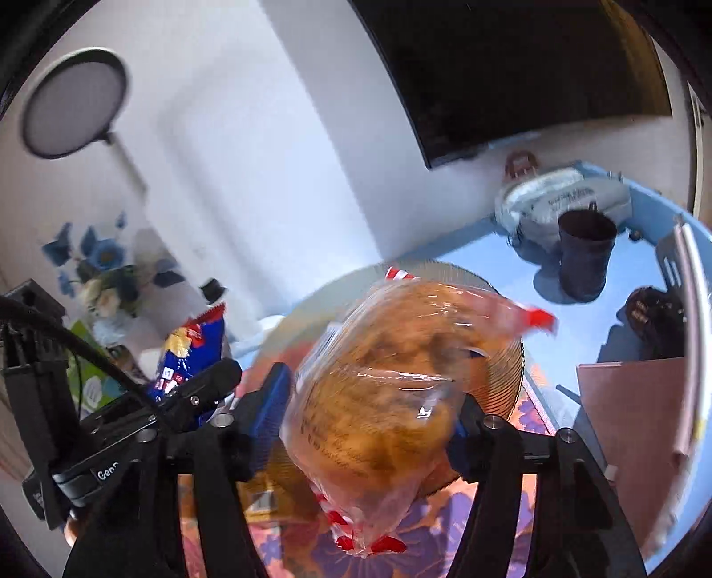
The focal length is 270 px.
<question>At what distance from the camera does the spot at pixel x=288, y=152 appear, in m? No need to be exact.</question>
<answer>0.35</answer>
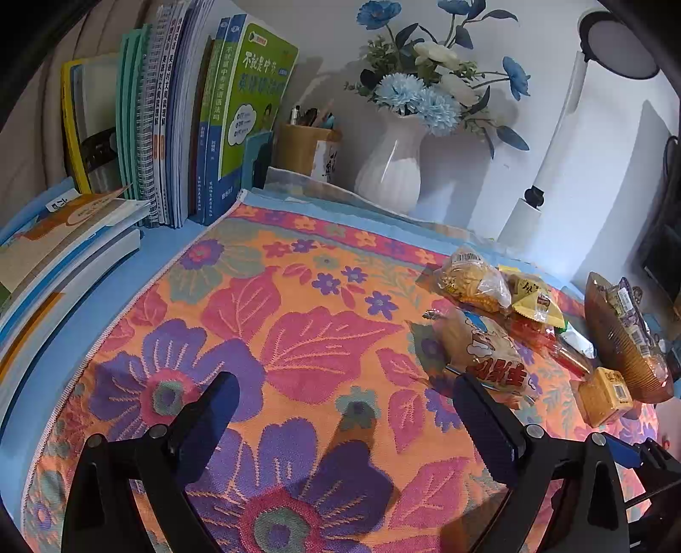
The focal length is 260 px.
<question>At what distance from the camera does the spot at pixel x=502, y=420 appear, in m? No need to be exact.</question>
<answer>0.07</answer>
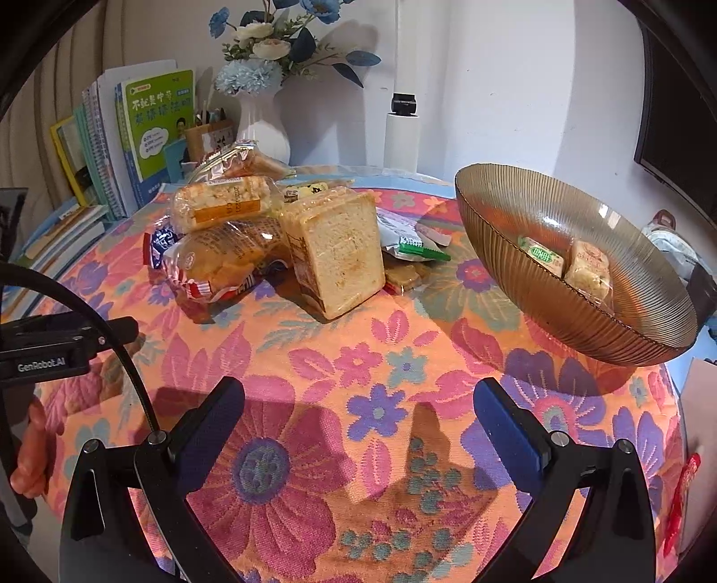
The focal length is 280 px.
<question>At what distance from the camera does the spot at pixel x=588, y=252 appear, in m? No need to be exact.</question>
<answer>0.20</answer>
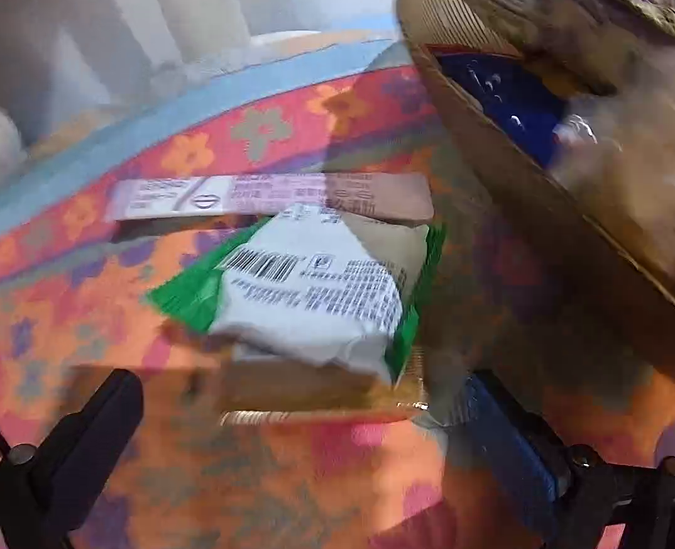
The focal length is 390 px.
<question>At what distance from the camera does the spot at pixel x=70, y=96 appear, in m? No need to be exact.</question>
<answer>0.25</answer>
